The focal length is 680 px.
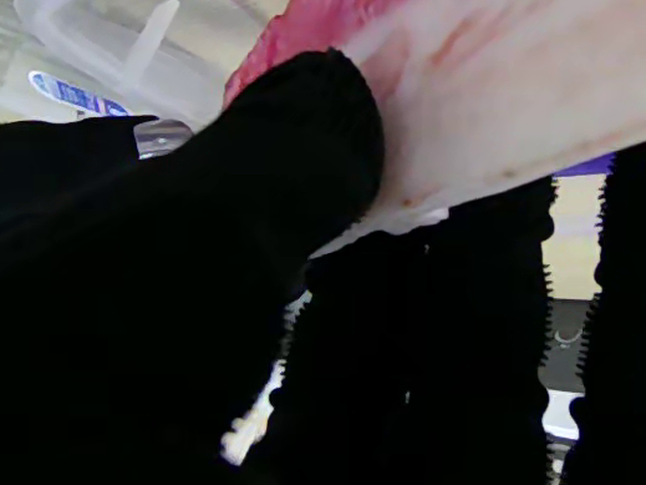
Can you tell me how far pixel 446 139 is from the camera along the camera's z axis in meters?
0.097

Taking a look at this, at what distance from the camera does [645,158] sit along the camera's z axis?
4.36 inches

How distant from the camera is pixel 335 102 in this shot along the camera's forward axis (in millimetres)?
85

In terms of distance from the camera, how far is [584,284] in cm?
40.2
